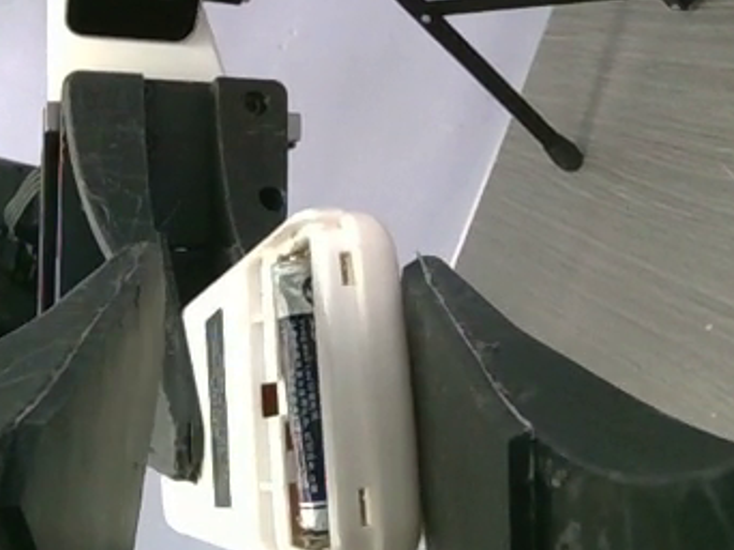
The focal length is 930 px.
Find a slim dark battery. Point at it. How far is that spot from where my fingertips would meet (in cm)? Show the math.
Where the fingertips would meet: pixel (280, 269), depth ≈ 14.9 cm
Slim dark battery: pixel (290, 278), depth ≈ 13.9 cm
Ahead = object depth − fingertip depth = 13.9 − 14.9 = -1.0 cm
Right of the fingertips ≈ 0.2 cm
Down from the fingertips ≈ 0.0 cm
Total distance = √(ahead² + right² + down²) = √((-1.0)² + 0.2² + 0.0²) = 1.0 cm
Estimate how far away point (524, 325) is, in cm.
62.6
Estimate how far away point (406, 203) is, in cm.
80.7
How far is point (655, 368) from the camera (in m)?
0.502
